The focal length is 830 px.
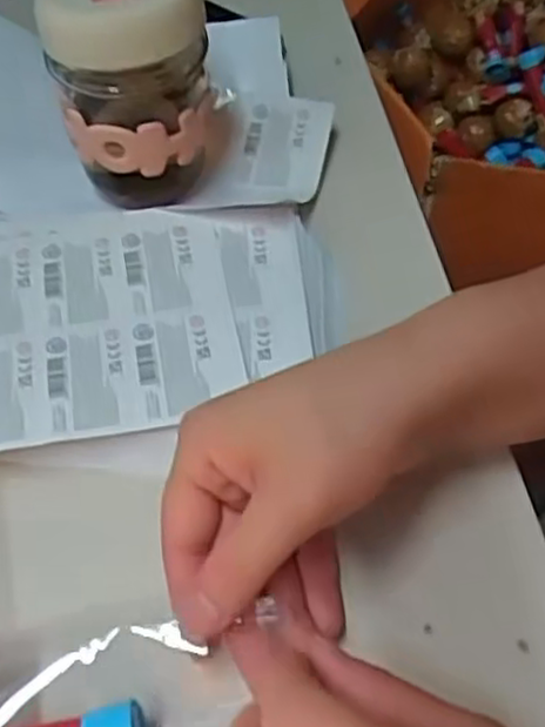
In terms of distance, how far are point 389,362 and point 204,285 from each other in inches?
5.15

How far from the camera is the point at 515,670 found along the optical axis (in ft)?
1.054

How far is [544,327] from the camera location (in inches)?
12.26

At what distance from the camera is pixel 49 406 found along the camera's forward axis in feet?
1.177

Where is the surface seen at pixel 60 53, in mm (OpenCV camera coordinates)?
(-100, -146, 380)

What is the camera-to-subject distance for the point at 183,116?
1.333 ft

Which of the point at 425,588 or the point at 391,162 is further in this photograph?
the point at 391,162

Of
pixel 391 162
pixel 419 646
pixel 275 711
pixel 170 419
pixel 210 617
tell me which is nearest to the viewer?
pixel 275 711

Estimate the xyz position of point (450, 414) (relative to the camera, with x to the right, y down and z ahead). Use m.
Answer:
(0.066, 0.018, 0.311)

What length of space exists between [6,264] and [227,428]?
0.572 ft

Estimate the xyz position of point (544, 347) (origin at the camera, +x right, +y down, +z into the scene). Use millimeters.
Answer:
(102, -6, 315)

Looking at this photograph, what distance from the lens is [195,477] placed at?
30.1 centimetres

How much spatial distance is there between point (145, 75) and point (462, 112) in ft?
2.042

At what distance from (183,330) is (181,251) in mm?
50

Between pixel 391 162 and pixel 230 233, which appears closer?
pixel 230 233

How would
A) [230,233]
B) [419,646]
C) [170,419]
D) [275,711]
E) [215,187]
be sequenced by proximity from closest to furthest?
[275,711]
[419,646]
[170,419]
[230,233]
[215,187]

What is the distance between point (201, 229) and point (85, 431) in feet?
0.415

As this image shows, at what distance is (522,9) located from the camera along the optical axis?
0.895 m

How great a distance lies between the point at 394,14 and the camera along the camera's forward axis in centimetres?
91.8

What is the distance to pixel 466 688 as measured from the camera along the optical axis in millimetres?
318

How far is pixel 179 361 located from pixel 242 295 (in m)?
0.047

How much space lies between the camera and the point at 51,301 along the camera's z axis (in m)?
0.395
